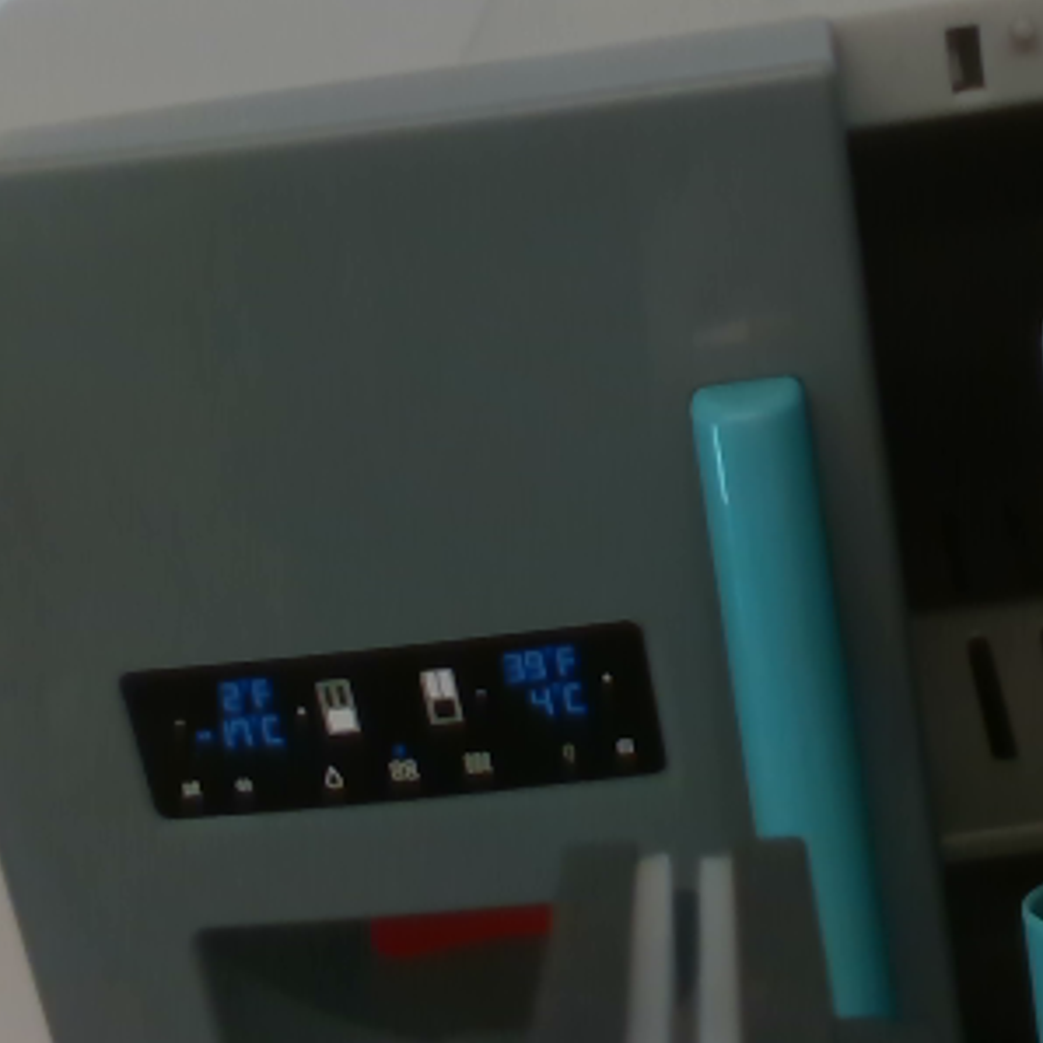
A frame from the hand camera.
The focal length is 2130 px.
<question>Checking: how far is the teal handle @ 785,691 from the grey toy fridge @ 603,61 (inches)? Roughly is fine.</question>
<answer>I'd say 4 in.</answer>
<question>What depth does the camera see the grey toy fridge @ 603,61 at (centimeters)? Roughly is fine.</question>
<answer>The depth is 32 cm.</answer>
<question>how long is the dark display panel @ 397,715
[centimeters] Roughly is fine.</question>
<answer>I'd say 8 cm.</answer>
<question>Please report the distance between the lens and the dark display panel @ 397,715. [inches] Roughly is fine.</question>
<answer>That's 13 in.</answer>
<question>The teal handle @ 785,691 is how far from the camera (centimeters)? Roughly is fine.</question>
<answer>It's about 31 cm away.</answer>
